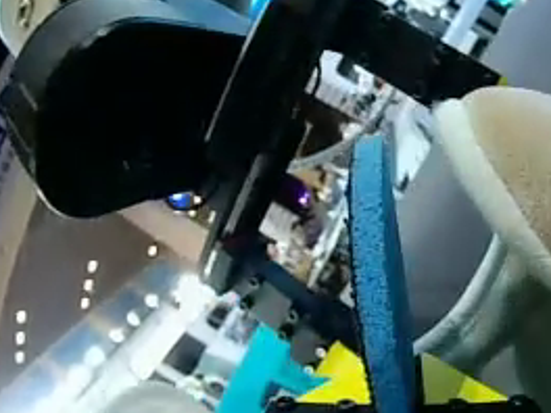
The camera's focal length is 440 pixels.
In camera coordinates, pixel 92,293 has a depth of 6569 millimetres.
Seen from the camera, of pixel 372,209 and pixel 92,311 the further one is pixel 92,311.
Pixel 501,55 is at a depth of 637 millimetres.
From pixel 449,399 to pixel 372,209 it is 47 millimetres.
